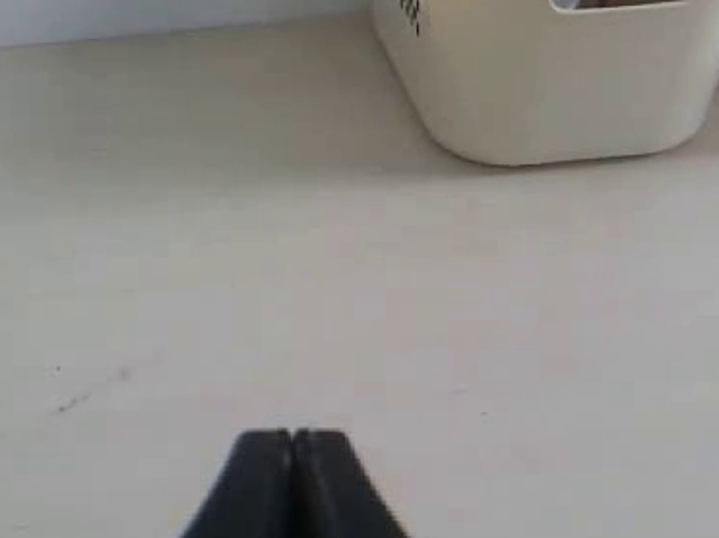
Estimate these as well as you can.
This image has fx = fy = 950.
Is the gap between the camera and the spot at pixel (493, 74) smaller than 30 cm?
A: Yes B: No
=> B: No
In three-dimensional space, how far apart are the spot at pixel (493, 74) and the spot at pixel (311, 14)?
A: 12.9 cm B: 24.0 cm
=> B: 24.0 cm
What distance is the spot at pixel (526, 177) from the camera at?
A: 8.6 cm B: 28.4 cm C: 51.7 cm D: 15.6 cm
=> C: 51.7 cm
